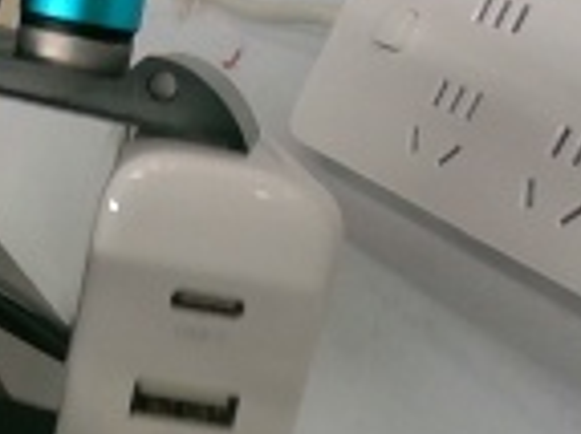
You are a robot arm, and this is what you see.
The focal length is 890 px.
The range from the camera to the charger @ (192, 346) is 114 mm.
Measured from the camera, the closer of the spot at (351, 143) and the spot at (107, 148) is the spot at (351, 143).
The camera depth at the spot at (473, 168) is 244 mm.
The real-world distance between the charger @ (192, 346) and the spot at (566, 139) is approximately 142 mm.
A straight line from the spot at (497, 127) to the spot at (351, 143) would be 49 mm long.
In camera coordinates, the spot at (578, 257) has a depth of 216 mm.
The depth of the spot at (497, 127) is 242 mm.
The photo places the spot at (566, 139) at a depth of 227 mm.
